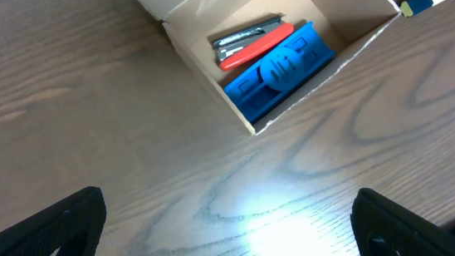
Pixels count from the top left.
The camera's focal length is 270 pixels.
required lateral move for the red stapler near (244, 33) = right
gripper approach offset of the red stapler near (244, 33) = 274mm
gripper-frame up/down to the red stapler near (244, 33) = up by 6mm
